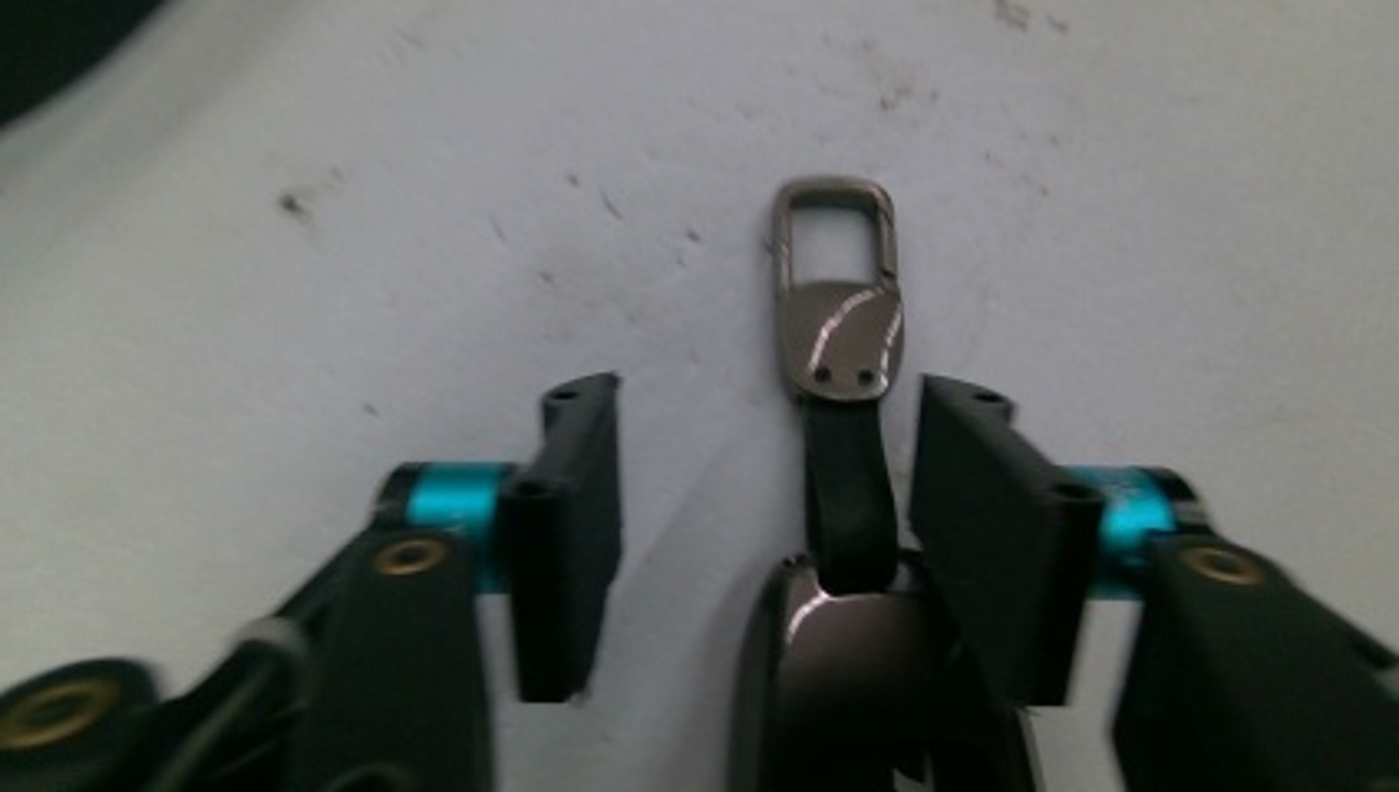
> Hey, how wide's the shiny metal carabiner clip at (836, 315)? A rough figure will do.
2 cm, roughly.
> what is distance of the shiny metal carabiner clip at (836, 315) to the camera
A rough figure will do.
It's 12 cm away.
